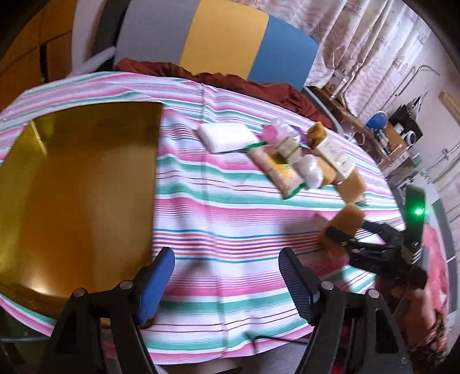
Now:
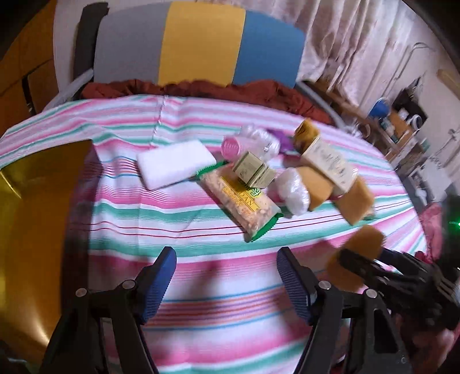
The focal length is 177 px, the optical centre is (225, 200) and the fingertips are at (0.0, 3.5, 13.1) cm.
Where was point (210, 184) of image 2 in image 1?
[257, 156]
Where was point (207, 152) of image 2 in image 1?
[251, 133]
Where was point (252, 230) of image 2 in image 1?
[288, 190]
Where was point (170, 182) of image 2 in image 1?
[227, 150]
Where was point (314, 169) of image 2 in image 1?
[323, 159]
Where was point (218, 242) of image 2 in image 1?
[265, 196]
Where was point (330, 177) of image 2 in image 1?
[335, 166]
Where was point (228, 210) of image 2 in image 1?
[270, 176]
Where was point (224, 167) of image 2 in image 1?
[266, 146]
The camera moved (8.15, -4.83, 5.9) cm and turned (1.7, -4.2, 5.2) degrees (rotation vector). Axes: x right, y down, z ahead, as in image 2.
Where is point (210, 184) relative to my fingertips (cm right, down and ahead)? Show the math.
Match in image 1: (257, 156)
Lens distortion: small
With the camera's turn undone = (257, 156) rotated by (-1.7, 4.2, -5.2) degrees = (266, 158)
Parallax in x = 266 - 210 = 56 px
Pixels from centre = 266 - 225 = 41 px
Depth = (focal length * move right - pixels from centre * move ahead) / parallax = (177 * 8.15 - 41 * 5.9) / 56 = (1442.55 - 241.9) / 56 = 1200.65 / 56 = 21.4 cm
Right of the camera = (x - centre x) * depth / focal length = (210 - 225) * 21.4 / 177 = -1.8 cm
Down from the camera = (y - centre y) * depth / focal length = (184 - 200) * 21.4 / 177 = -1.9 cm
Offset = (right, down, depth) - fingertips = (-1.8, -1.9, 21.4) - (0.0, 3.5, 13.1) = (-1.8, -5.4, 8.3) cm
Would closing now pinch that exact spot? no
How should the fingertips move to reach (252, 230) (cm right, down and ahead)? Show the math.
Match in image 1: (288, 190)
Lens distortion: small
With the camera's turn undone = (288, 190) rotated by (-1.7, 4.2, -5.2) degrees = (302, 189)
Parallax in x = 302 - 252 = 50 px
Pixels from centre = 302 - 225 = 77 px
Depth = (focal length * move right - pixels from centre * move ahead) / parallax = (177 * 8.15 - 77 * 5.9) / 50 = (1442.55 - 454.3) / 50 = 988.25 / 50 = 19.8 cm
Right of the camera = (x - centre x) * depth / focal length = (252 - 225) * 19.8 / 177 = 3.0 cm
Down from the camera = (y - centre y) * depth / focal length = (230 - 200) * 19.8 / 177 = 3.4 cm
Offset = (right, down, depth) - fingertips = (3.0, 3.4, 19.8) - (0.0, 3.5, 13.1) = (3.0, -0.1, 6.7) cm
Would closing now pinch that exact spot? no
